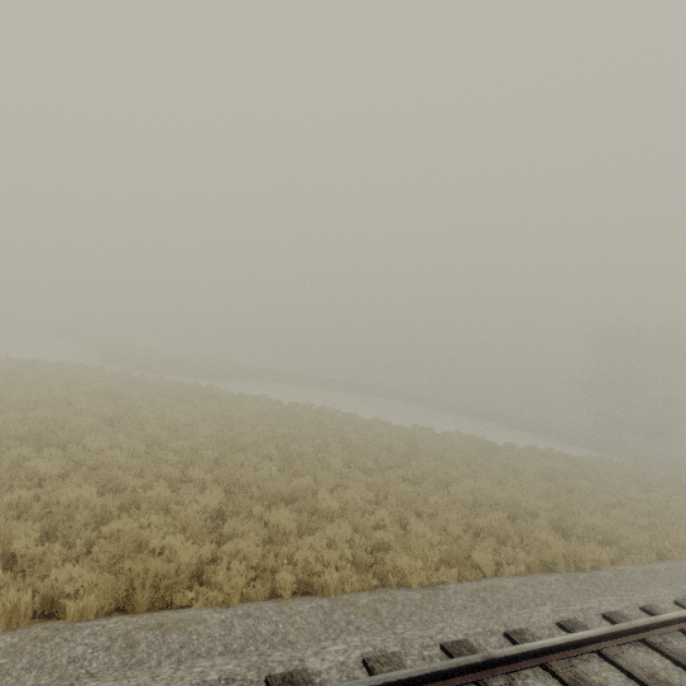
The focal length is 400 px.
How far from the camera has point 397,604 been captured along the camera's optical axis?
18.8ft

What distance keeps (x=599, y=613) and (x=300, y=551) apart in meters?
4.77

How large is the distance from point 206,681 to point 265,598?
7.25 feet

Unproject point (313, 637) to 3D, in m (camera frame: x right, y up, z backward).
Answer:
(-0.35, -3.47, -4.72)

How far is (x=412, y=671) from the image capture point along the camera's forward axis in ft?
13.0

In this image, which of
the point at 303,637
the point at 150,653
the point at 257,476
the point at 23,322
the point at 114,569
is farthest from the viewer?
the point at 23,322

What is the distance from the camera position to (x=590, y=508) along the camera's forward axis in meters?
13.8

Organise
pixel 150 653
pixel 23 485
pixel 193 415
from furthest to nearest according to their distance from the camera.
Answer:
1. pixel 193 415
2. pixel 23 485
3. pixel 150 653

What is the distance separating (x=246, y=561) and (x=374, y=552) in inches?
112

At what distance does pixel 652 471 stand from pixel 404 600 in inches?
1136

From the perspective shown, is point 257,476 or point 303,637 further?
point 257,476

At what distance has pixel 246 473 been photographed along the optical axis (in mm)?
10433

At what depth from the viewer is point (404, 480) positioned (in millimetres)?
13701

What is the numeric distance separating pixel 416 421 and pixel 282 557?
1215 inches

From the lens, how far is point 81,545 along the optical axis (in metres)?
6.13

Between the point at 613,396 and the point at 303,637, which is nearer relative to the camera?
the point at 303,637

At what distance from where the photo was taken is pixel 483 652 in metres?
4.87

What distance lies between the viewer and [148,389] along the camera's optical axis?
819 inches

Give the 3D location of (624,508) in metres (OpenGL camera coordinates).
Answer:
(9.85, -5.86, -14.48)

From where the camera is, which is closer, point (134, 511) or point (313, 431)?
point (134, 511)

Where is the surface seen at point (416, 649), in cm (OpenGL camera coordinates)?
(83, -354, -466)
